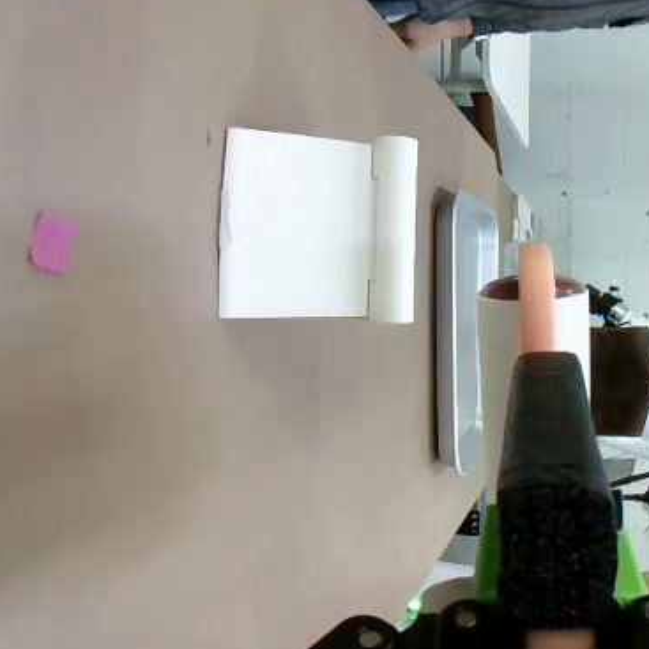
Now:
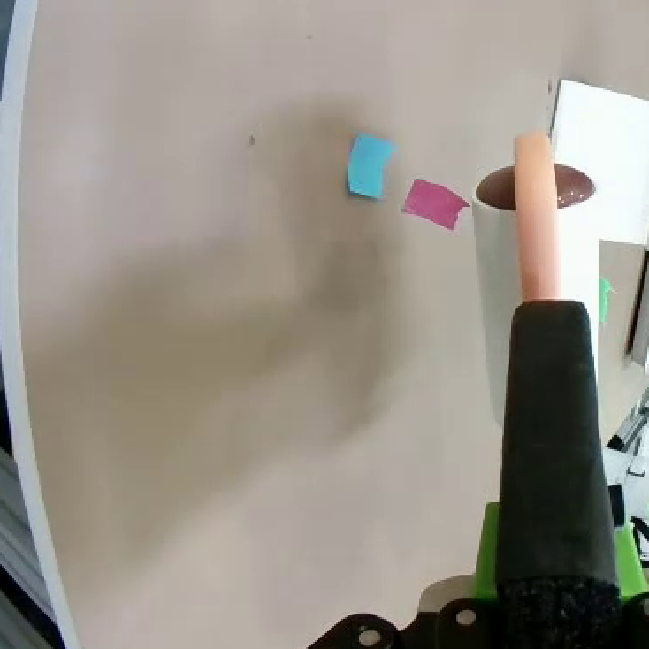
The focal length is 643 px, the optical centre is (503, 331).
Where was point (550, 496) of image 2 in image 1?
on the gripper
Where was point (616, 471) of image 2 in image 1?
hidden
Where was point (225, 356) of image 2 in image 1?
out of view
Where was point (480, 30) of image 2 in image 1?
[75, 62]
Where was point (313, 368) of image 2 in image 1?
out of view
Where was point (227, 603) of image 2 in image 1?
out of view
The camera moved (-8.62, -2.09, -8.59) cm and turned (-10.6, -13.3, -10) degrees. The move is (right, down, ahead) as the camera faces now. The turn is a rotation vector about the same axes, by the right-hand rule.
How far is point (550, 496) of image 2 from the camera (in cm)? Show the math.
In image 1: it moves with the camera, so can't triangulate
Depth by eye ≈ 11.1 cm
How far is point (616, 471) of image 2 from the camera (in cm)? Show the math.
In image 1: hidden, so can't triangulate
Depth by eye ≈ 113.5 cm
